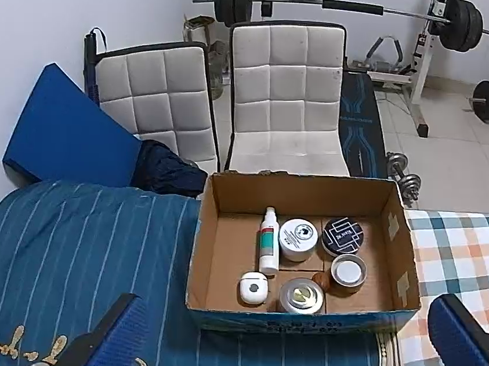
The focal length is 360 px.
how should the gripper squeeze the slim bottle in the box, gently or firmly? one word Gently
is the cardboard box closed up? No, its top is open
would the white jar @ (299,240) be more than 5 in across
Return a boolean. False
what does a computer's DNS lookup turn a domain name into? An IP address
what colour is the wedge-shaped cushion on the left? The wedge-shaped cushion is blue.
